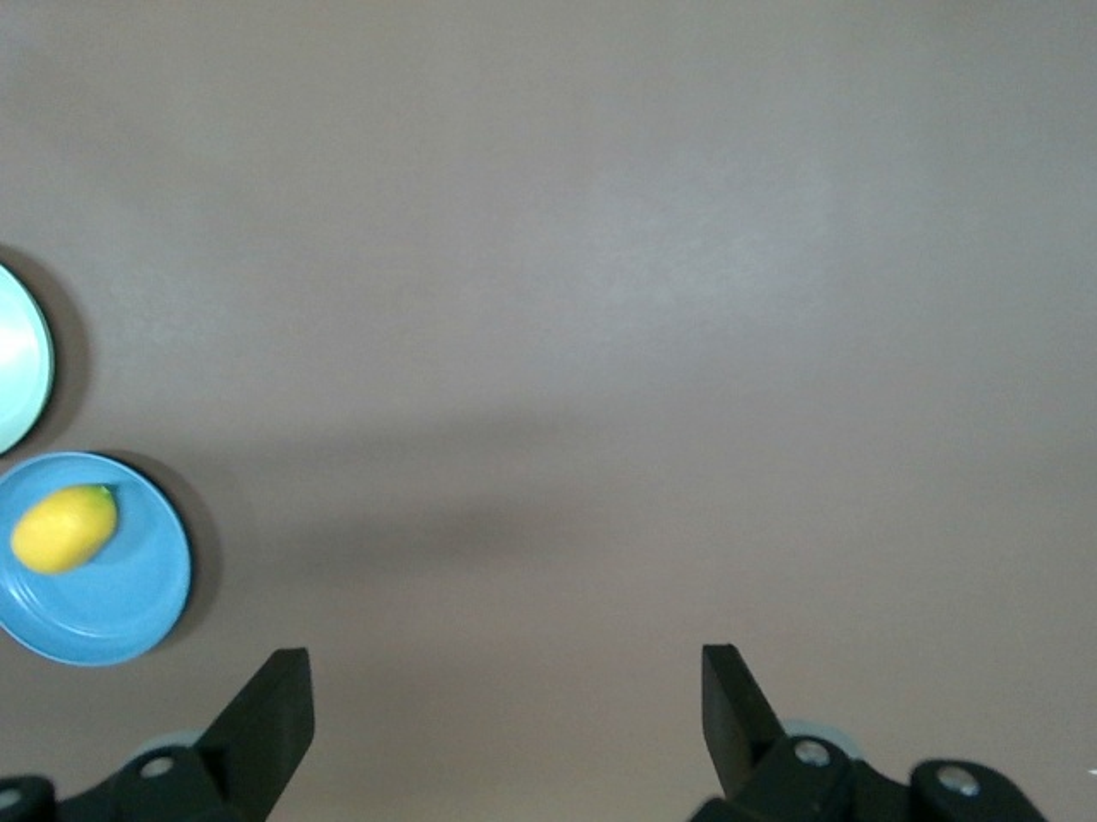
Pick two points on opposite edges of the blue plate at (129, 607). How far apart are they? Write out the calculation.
Actual span ≈ 19.7 cm
Edges: (96, 454), (96, 665)
Span in pixels = 665 - 454 = 211 px
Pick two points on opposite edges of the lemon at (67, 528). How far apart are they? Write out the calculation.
Actual span ≈ 6.4 cm
Edges: (43, 498), (90, 557)
Span in pixels = sqrt((90 - 43)^2 + (557 - 498)^2) = 75 px
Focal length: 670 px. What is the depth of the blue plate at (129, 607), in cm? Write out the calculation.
Depth = focal length * actual span / span in pixels = 670 * 19.7 / 211 = 62.6 cm
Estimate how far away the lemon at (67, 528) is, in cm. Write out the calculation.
Depth = focal length * actual span / span in pixels = 670 * 6.4 / 75 = 57.2 cm
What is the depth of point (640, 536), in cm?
58.8
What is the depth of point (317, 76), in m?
0.550
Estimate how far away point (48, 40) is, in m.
0.556
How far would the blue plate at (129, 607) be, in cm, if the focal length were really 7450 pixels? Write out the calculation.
Depth = focal length * actual span / span in pixels = 7450 * 19.7 / 211 = 695.6 cm
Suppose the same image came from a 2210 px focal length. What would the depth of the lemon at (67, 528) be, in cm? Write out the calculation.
Depth = focal length * actual span / span in pixels = 2210 * 6.4 / 75 = 188.6 cm
